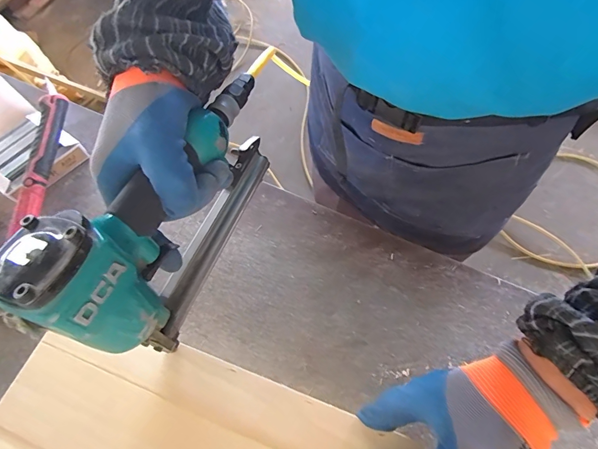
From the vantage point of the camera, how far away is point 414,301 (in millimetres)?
473

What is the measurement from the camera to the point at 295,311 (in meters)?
0.48

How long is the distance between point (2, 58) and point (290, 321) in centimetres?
159.2

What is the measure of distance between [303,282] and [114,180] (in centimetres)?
28.0

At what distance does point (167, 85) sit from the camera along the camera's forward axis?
0.891 ft

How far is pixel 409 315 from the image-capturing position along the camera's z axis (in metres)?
0.47

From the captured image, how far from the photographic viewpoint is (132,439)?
12.60 inches

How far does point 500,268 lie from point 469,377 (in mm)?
1160

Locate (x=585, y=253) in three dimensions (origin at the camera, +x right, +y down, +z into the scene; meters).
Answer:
(1.062, 0.106, 1.319)

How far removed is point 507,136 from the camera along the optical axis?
397mm

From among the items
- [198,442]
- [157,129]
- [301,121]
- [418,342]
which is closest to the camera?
[157,129]

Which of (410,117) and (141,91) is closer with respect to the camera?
(141,91)

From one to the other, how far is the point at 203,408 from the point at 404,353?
9.41 inches

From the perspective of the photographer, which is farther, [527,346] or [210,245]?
[210,245]

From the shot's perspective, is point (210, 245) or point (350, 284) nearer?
point (210, 245)

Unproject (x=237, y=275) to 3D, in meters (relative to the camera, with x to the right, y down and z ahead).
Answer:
(-0.081, 0.068, 0.506)

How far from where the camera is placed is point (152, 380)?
1.113ft

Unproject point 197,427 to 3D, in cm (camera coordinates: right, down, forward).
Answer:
(-8.3, 16.7, 32.0)

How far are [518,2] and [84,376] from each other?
444 millimetres

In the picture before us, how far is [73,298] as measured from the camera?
0.703 ft

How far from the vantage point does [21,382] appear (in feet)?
1.15

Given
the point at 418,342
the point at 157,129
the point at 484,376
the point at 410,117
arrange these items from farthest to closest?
the point at 418,342, the point at 410,117, the point at 484,376, the point at 157,129

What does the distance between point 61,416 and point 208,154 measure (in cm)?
25.6
